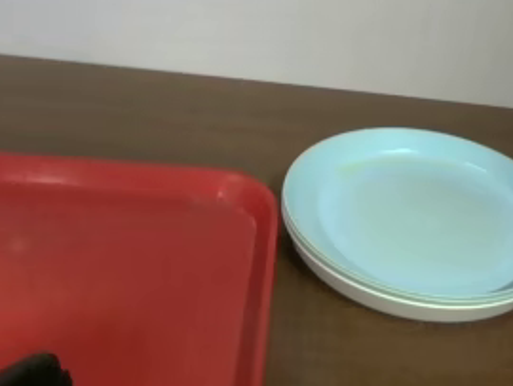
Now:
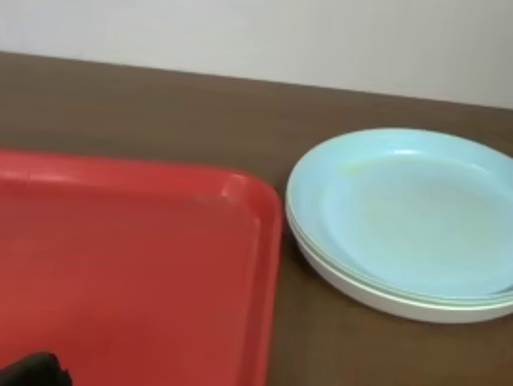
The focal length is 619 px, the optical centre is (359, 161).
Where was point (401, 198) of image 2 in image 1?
[398, 198]
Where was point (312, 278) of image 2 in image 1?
[308, 278]
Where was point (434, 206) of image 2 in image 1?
[430, 205]
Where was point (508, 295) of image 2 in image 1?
[504, 294]
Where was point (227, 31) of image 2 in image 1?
[222, 31]
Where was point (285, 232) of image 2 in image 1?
[281, 233]
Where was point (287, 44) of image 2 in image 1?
[283, 44]
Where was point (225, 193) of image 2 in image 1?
[221, 193]
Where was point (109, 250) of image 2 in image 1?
[105, 251]
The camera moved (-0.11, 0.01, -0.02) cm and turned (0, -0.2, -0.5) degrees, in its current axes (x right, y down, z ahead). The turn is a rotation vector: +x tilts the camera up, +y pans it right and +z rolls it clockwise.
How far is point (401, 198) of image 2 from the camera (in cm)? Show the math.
In image 1: (398, 198)
Lens distortion: small
With the camera's turn undone = (398, 198) rotated by (0, 0.2, 0.5) degrees = (400, 198)
Parallax in x = 400 - 401 = -1 px, too small to triangulate
Estimated depth ~ 44.8 cm
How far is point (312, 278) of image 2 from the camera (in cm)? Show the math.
In image 1: (308, 278)
Lens distortion: small
With the camera's turn undone = (308, 278) rotated by (0, 0.2, 0.5) degrees = (309, 278)
Parallax in x = 309 - 312 = -3 px, too small to triangulate
Estimated depth ~ 37.2 cm
